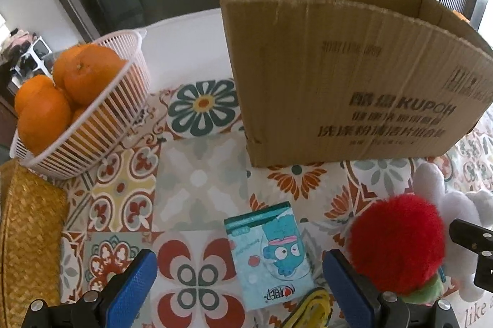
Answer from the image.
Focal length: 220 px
### Would lifting the red pompom seen at (396, 244) straight up in the picture leave it on the right side of the image?
Yes

### Pulling the cardboard box seen at (350, 63) toward the side edge of the photo it's farthest from: left or right?
Left

### Suppose the robot spins its wrist half a turn around the camera's viewing axis. Would the teal tissue pack seen at (267, 247) then appear right or left of the red pompom seen at (396, 244)?
Right

